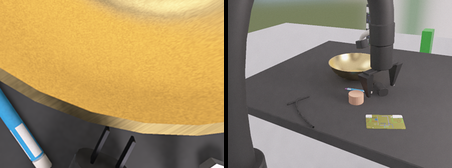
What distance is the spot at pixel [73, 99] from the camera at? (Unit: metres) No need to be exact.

About 0.06 m.

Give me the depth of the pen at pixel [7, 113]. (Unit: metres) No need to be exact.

About 0.11 m.

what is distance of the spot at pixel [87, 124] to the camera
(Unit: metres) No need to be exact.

About 0.12 m.

